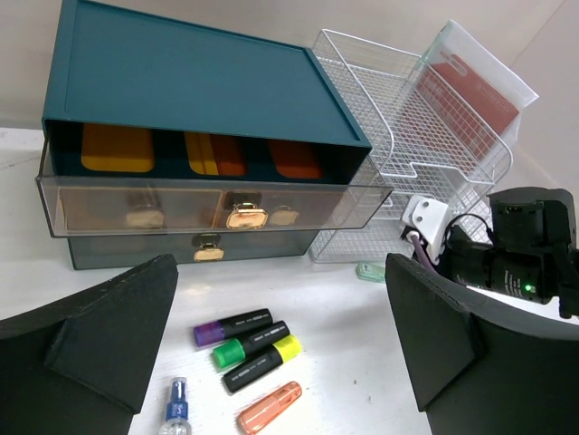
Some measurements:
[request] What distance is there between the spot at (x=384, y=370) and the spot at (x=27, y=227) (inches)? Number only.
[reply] 20.4
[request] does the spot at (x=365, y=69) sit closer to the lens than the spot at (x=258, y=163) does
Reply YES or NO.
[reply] NO.
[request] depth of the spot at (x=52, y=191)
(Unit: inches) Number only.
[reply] 10.0
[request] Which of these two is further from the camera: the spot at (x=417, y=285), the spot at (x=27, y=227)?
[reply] spot at (x=27, y=227)
